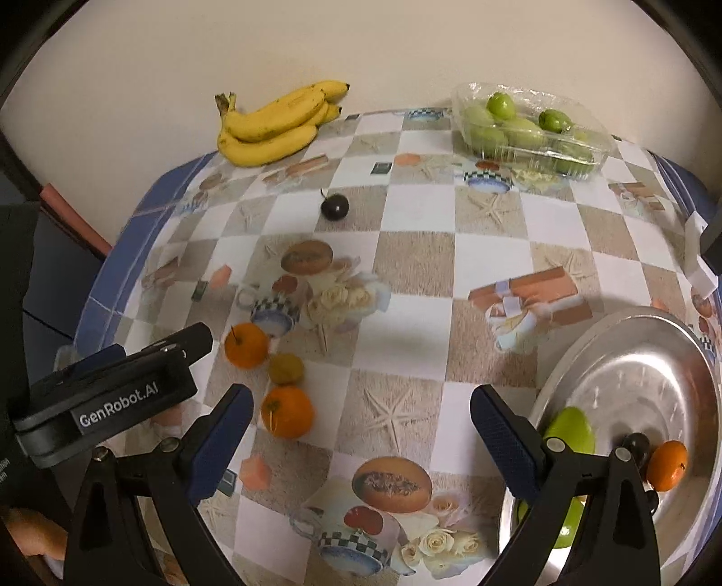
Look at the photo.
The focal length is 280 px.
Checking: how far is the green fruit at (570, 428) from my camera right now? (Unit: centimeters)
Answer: Approximately 11.5 cm
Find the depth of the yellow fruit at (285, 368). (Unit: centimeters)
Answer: Approximately 19.1 cm
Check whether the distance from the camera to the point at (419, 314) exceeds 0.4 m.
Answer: Nope
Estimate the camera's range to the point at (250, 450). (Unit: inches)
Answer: Approximately 7.4 in
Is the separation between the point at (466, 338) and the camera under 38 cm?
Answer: Yep
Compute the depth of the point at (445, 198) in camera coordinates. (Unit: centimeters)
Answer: Approximately 23.9 cm
